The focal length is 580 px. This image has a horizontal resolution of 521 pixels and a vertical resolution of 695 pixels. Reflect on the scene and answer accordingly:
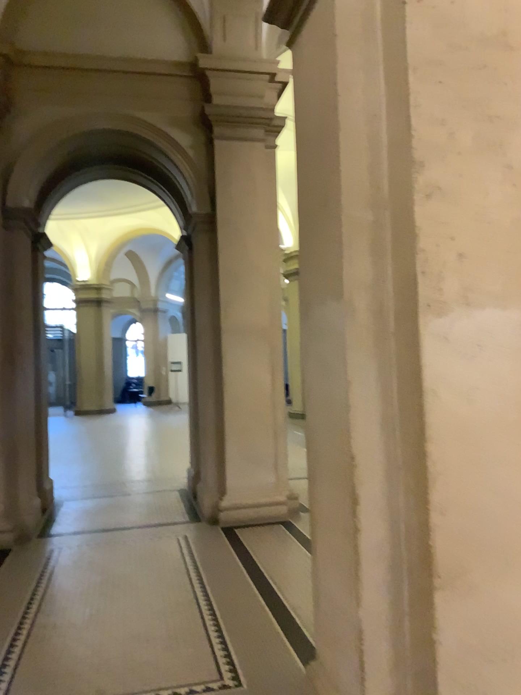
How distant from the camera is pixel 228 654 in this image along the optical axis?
3137 mm

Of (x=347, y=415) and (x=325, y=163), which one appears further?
(x=325, y=163)

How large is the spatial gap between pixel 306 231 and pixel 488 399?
96 centimetres

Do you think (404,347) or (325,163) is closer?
(404,347)

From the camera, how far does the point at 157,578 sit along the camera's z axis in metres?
4.22

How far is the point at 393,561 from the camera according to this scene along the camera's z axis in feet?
6.75

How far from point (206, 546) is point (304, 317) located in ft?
10.4

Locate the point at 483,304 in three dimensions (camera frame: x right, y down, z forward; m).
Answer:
(0.77, -0.12, 2.00)

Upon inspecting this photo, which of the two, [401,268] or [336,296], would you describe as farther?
[336,296]

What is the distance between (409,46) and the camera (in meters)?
1.97

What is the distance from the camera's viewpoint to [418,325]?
1957 mm

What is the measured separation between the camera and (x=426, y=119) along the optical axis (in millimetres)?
1983

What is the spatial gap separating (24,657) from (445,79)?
3.46 metres

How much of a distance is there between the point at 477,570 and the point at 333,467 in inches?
23.8

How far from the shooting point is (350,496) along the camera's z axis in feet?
6.82

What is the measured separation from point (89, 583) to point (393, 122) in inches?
145

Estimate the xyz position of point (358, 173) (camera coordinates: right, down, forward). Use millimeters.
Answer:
(363, -610, 2123)

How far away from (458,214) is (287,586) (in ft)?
9.83

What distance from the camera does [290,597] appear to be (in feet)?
12.6

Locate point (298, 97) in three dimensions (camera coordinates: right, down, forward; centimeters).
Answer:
(16, -98, 233)

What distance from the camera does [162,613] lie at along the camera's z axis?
365 cm
